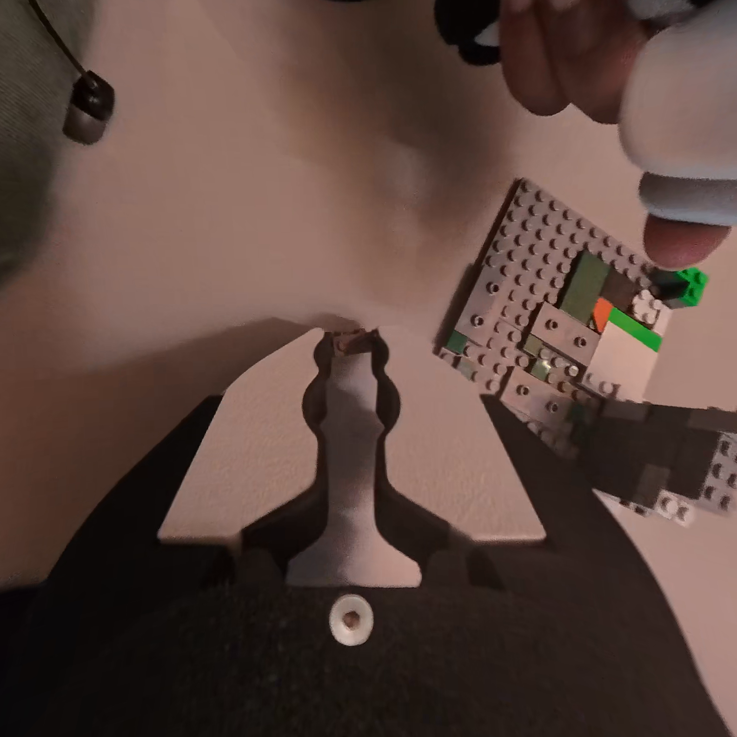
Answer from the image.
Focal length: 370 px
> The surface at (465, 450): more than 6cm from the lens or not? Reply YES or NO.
YES
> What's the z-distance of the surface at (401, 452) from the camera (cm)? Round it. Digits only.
8
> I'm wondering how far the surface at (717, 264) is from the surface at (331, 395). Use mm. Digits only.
213
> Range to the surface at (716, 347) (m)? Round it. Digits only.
0.20
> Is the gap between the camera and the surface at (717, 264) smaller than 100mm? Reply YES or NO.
NO
